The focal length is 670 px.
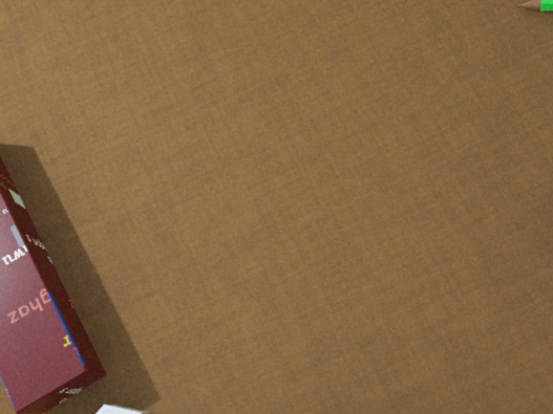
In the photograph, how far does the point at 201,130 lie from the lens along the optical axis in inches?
17.71

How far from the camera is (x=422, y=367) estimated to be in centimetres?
39.3

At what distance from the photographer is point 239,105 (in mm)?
453

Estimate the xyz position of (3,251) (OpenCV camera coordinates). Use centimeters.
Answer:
(-16.4, 2.6, 39.8)

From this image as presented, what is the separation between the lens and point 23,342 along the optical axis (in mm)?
381

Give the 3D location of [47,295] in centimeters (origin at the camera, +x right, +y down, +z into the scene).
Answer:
(-13.4, 5.1, 38.8)

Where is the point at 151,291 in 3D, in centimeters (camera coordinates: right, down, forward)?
(-7.9, 5.4, 42.0)

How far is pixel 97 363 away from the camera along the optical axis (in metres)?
0.401

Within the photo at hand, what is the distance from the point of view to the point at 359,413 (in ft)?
1.274

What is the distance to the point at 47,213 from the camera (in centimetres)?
44.2

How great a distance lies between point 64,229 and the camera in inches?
17.22

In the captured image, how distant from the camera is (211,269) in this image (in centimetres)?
42.1
